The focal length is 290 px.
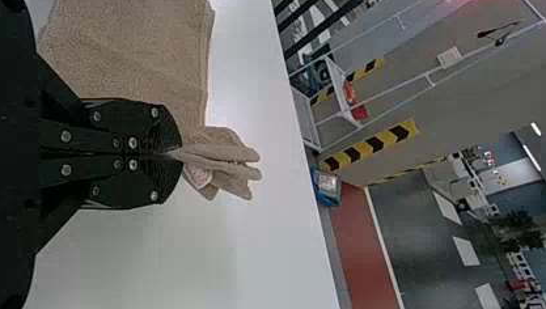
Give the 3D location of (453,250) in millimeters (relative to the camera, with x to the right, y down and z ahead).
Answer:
(3275, 1746, 5071)

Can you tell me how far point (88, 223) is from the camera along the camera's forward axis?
0.22 metres

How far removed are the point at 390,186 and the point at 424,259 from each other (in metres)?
1.01

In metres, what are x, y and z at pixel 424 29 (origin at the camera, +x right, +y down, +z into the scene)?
(1.115, -0.919, 2.044)

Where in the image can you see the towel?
[126, 55]

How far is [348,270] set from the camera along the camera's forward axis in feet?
7.23

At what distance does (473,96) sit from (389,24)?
89.2 cm

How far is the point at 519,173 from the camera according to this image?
34.328 ft

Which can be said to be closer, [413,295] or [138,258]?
[138,258]

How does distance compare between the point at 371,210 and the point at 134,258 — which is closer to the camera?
the point at 134,258

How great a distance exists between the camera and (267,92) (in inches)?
20.37

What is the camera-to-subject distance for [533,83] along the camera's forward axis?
5.394ft

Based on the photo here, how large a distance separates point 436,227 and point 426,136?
3589 millimetres

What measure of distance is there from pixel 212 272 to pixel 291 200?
0.18 metres

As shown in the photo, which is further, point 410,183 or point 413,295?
point 410,183

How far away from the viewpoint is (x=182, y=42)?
378 mm

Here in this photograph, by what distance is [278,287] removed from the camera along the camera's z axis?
34.3 centimetres

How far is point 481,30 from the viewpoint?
1.77 metres
